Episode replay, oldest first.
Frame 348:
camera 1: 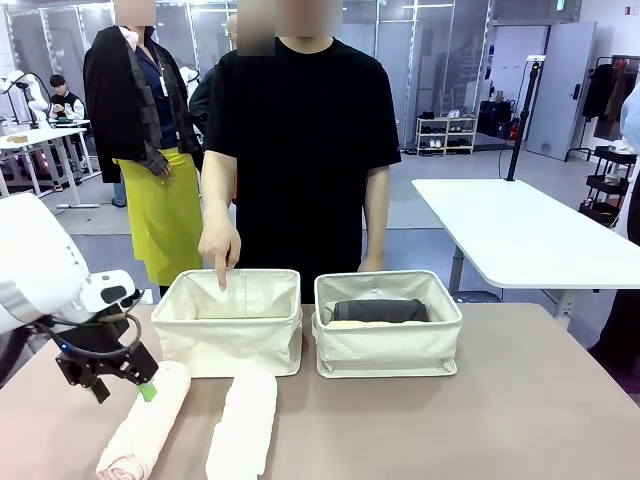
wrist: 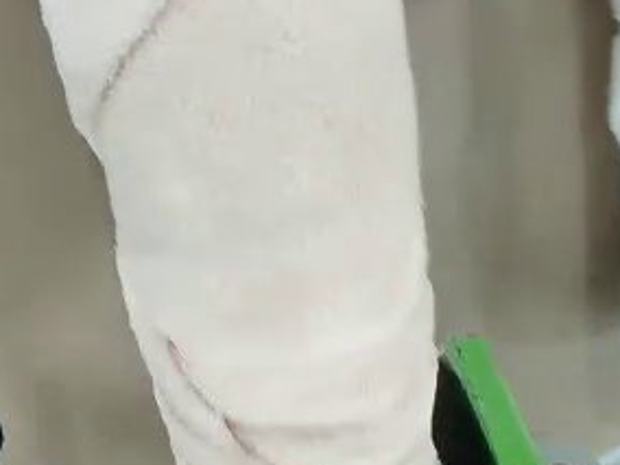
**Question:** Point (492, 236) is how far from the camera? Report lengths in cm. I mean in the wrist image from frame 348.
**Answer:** That's 25.7 cm.

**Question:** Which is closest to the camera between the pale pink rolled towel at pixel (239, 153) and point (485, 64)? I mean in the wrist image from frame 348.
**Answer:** Should be the pale pink rolled towel at pixel (239, 153).

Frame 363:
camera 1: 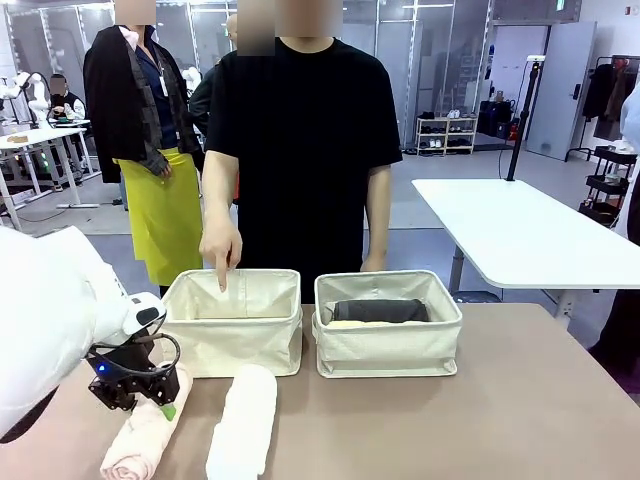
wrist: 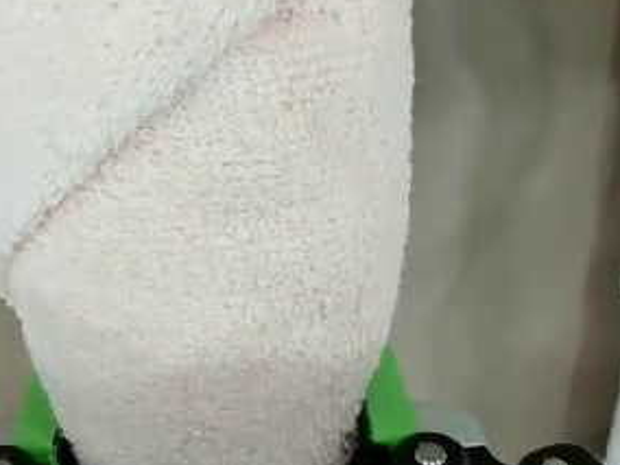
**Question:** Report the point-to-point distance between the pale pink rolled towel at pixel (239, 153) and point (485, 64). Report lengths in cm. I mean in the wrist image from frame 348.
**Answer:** My estimate is 11.3 cm.

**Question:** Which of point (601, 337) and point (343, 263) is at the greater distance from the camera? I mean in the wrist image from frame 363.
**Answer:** Probably point (601, 337).

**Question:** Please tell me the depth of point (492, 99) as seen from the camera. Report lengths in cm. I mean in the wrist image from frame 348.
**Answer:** It's roughly 23.8 cm from the lens.

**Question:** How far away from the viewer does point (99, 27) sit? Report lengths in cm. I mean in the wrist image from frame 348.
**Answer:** Estimated at 14.1 cm.

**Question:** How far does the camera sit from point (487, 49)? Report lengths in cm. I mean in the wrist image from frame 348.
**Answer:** I'd estimate 23.0 cm.

